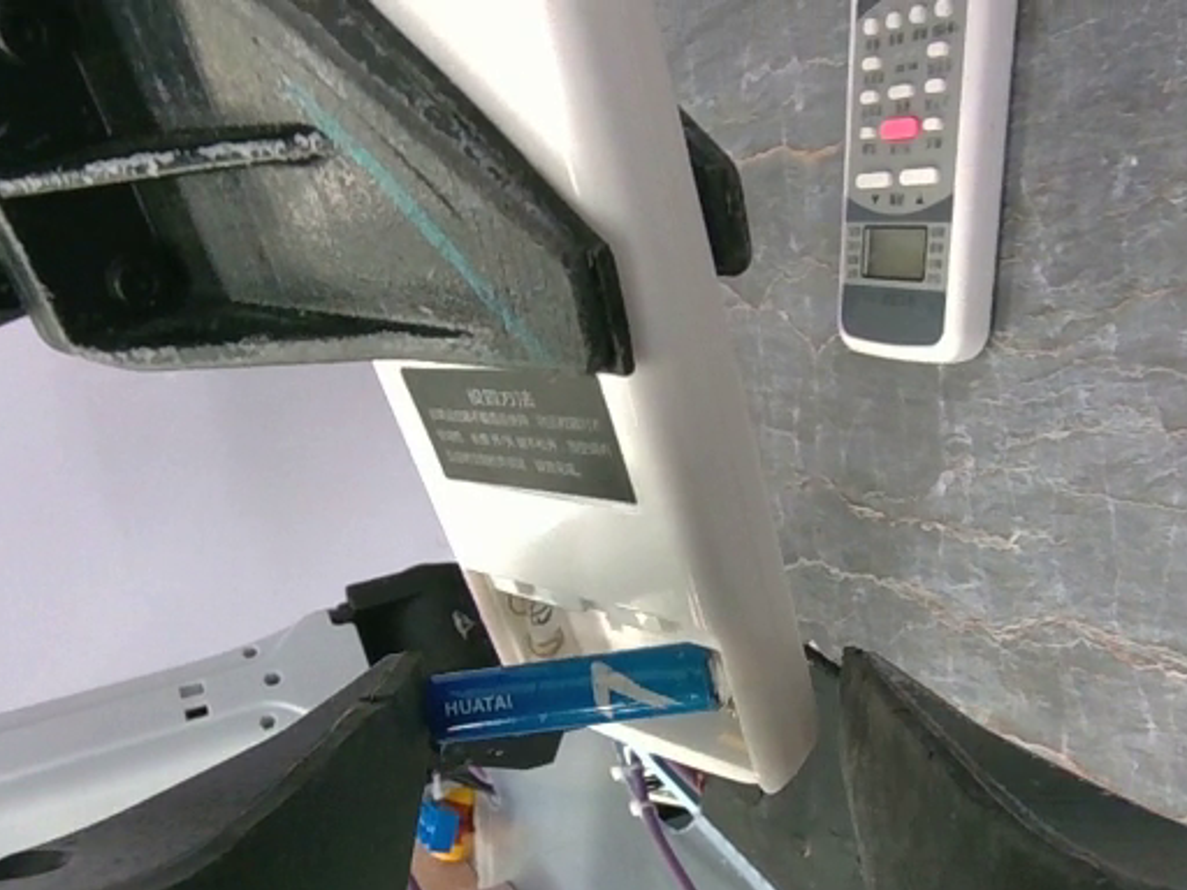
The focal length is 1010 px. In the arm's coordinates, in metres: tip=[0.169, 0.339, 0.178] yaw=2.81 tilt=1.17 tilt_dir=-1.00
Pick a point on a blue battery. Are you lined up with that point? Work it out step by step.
Blue battery: pixel (571, 694)
Where the gripper would land if lowered straight down: (634, 674)
Gap right in the image ≈ 0.000 m
Gap up in the image ≈ -0.002 m
Image right, in the arm's axes = (cos(yaw), sin(yaw)) = (cos(2.81), sin(2.81)) = (-0.946, 0.326)
Image up, in the arm's axes = (-sin(yaw), cos(yaw)) = (-0.326, -0.946)
Move = gap right * image right + gap up * image up = 0.000 * (-0.946, 0.326) + (-0.002) * (-0.326, -0.946) = (0.001, 0.002) m
Goal = tip + move = (0.169, 0.339) + (0.001, 0.002) = (0.170, 0.341) m
Length of the move = sqrt(0.001^2 + 0.002^2) = 0.002 m
Lined up (within 0.02 m)? 0.002 < 0.02, so yes
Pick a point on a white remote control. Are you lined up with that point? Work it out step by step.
White remote control: pixel (933, 47)
Where the gripper would land if lowered straight down: (634, 674)
Gap right in the image ≈ -0.103 m (as if seen from straight overhead; perspective puts the point's pixel right of the landing spot)
Gap up in the image ≈ 0.117 m
Image right, in the arm's axes = (cos(yaw), sin(yaw)) = (cos(2.81), sin(2.81)) = (-0.946, 0.326)
Image up, in the arm's axes = (-sin(yaw), cos(yaw)) = (-0.326, -0.946)
Move = gap right * image right + gap up * image up = -0.103 * (-0.946, 0.326) + 0.117 * (-0.326, -0.946) = (0.059, -0.144) m
Goal = tip + move = (0.169, 0.339) + (0.059, -0.144) = (0.228, 0.195) m
Length of the move = sqrt(0.059^2 + (-0.144)^2) = 0.156 m
Lined up (within 0.02 m)? 0.156 >= 0.02, so no
